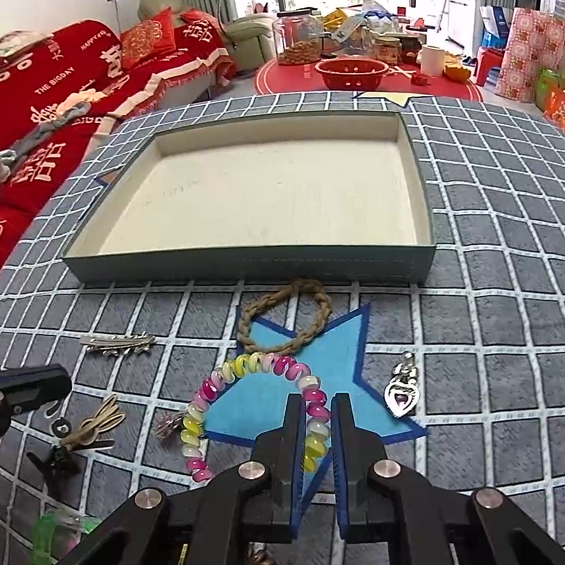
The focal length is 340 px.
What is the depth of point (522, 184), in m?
0.276
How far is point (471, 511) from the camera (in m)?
0.060
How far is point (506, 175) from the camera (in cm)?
28.5
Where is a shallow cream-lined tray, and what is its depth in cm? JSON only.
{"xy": [280, 195], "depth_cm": 27.6}
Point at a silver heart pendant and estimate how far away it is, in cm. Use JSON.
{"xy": [401, 397], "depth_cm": 17.4}
